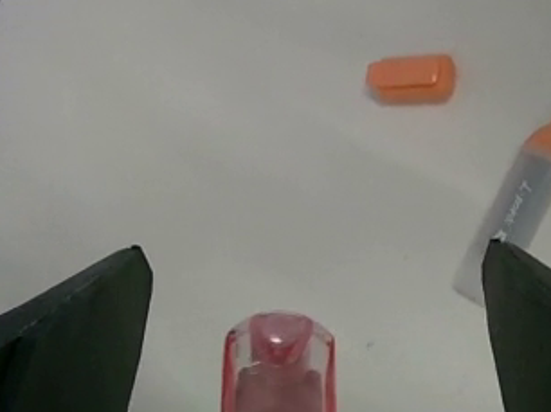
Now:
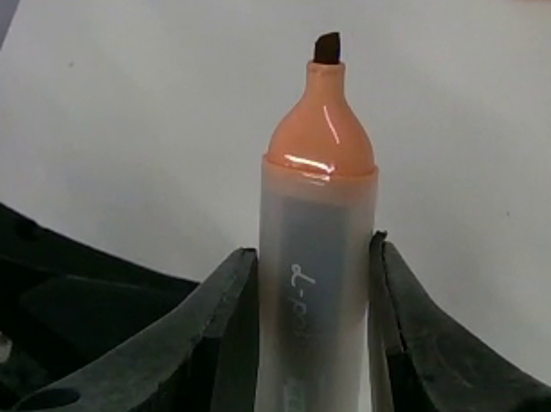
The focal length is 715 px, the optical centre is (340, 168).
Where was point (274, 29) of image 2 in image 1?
[201, 143]
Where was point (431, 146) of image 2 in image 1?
[342, 216]
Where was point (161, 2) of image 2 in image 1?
[90, 130]
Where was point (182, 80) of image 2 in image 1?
[116, 191]
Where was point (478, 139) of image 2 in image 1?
[377, 205]
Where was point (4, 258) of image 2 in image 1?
moved
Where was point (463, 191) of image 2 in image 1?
[371, 244]
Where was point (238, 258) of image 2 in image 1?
on the gripper
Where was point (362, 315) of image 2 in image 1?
moved
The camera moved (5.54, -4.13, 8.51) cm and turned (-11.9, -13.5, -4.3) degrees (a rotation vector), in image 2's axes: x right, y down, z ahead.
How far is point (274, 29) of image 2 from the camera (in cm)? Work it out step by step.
Same point in image 1: (201, 143)
Lens distortion: small
With the camera's turn undone = (201, 143) rotated by (11.9, 13.5, 4.3) degrees = (378, -12)
Shift in x = 378 - 274 = 104 px
Pixels from centre = 378 - 340 = 38 px
Depth = (focal length · move right - pixels from centre · move ahead) / shift = (715 · 5.54 - 38 · 8.51) / 104 = (3961.1 - 323.38) / 104 = 3637.72 / 104 = 35.0 cm
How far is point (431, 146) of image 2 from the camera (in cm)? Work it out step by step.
Same point in image 1: (342, 216)
Lens distortion: small
With the camera's turn undone = (342, 216) rotated by (11.9, 13.5, 4.3) degrees = (517, 72)
Shift in x = 517 - 431 = 86 px
Pixels from centre = 517 - 340 = 177 px
Depth = (focal length · move right - pixels from centre · move ahead) / shift = (715 · 5.54 - 177 · 8.51) / 86 = (3961.1 - 1506.27) / 86 = 2454.83 / 86 = 28.5 cm
